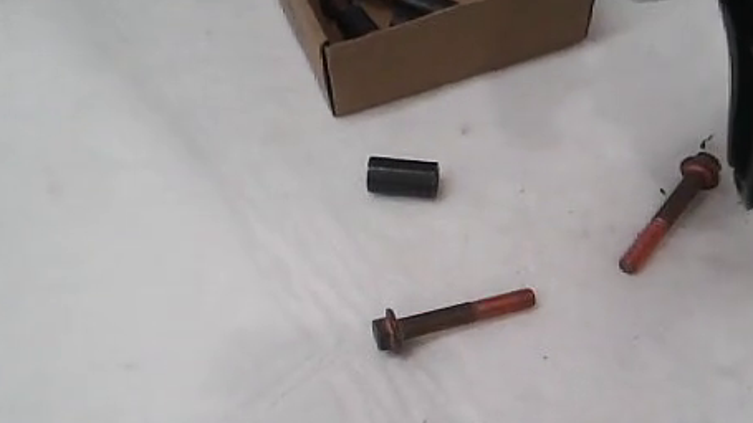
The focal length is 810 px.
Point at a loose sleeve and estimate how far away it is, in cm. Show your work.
Location: (404, 175)
Edges: (366, 174), (438, 182)
Size in pixels = √((438 − 366)² + (182 − 174)²) = 72 px
Physical size ≈ 3.5 cm
Depth = focal length × physical size ÷ size in pixels = 810 × 3.5 ÷ 72 = 39.4 cm
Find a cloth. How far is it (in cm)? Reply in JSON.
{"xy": [129, 339], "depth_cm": 35.9}
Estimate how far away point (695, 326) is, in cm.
36.5
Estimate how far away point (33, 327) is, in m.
0.362
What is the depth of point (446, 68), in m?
0.427
